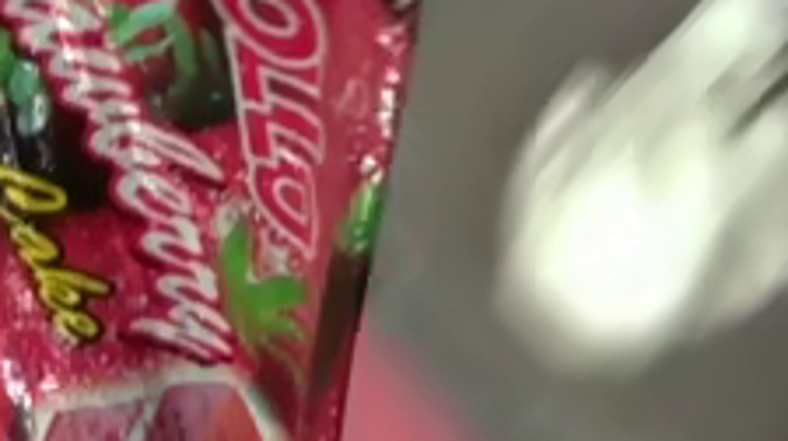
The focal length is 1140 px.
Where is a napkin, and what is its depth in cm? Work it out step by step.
Location: (709, 166)
Endpoints: (623, 70), (783, 288)
Size in pixels = √((783 − 623)² + (288 − 70)²) = 270 px
Real size ≈ 5.9 cm
Distance from the camera = focal length × real size / size in pixels = 1140 × 5.9 / 270 = 24.9 cm
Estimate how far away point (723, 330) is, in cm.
24.1
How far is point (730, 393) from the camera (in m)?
0.239
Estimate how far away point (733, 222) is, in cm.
24.3
